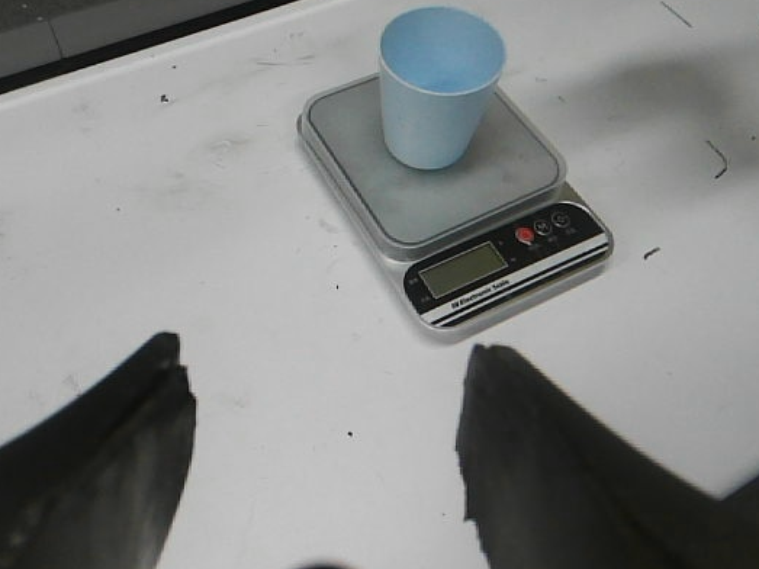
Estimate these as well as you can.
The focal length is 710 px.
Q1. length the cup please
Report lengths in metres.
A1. 0.098

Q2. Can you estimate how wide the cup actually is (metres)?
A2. 0.066

